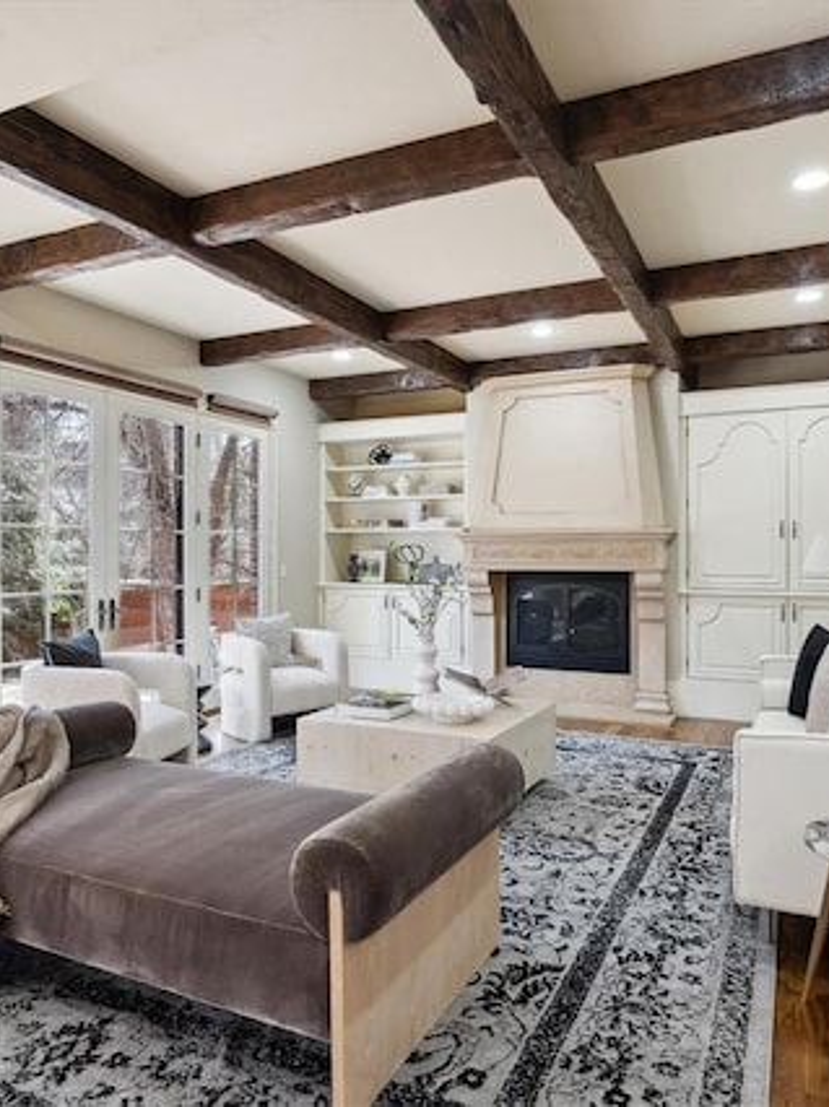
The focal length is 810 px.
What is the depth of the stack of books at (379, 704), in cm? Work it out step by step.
Edge pixels: (334, 706), (413, 706)
Real size ≈ 36.5 cm
Apparent size = 413 − 334 = 79 px
Depth = focal length × real size / apparent size = 810 × 36.5 / 79 = 374.2 cm
